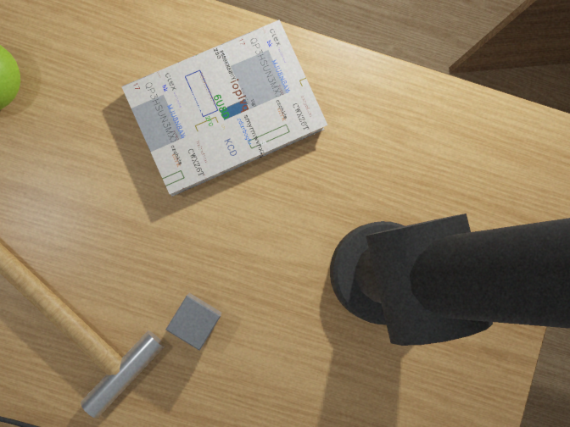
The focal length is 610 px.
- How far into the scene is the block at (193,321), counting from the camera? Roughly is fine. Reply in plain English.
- The distance between the camera and the block at (193,321) comes out to 68 cm.
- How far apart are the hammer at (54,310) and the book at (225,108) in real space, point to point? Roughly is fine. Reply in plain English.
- Going straight from the hammer at (54,310) to the book at (225,108) covers 30 cm.
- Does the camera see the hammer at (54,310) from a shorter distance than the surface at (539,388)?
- Yes
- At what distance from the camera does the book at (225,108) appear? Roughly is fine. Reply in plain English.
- The book at (225,108) sits 71 cm from the camera.
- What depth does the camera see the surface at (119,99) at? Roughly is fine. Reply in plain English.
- Along the camera's viewing axis, the surface at (119,99) is 73 cm out.
